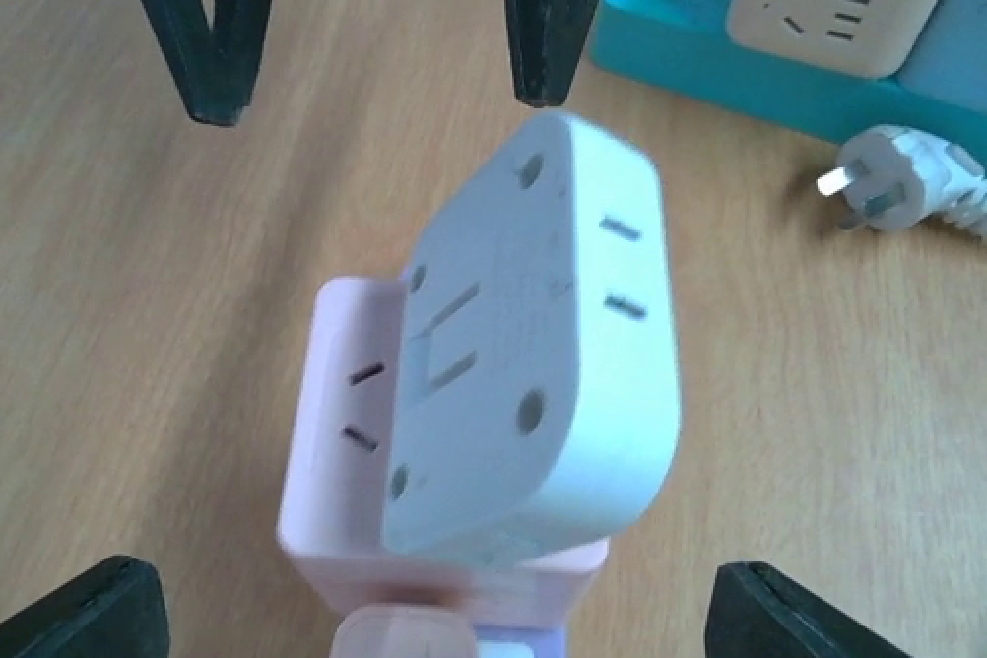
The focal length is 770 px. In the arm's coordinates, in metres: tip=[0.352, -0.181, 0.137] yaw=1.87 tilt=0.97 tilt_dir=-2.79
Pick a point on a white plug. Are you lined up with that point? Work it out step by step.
White plug: at (538, 391)
Where the gripper would land if lowered straight down: (461, 655)
Offset right in the image ≈ 0.014 m
Offset up in the image ≈ 0.025 m
Image right, in the arm's axes = (cos(yaw), sin(yaw)) = (cos(1.87), sin(1.87)) = (-0.295, 0.956)
Image up, in the arm's axes = (-sin(yaw), cos(yaw)) = (-0.956, -0.295)
Move = offset right * image right + offset up * image up = 0.014 * (-0.295, 0.956) + 0.025 * (-0.956, -0.295) = (-0.028, 0.006) m
Goal = tip + move = (0.352, -0.181) + (-0.028, 0.006) = (0.324, -0.175) m
Distance to move = sqrt((-0.028)^2 + 0.006^2) = 0.029 m
Lined up (within 0.02 m)? 0.029 >= 0.02, so no
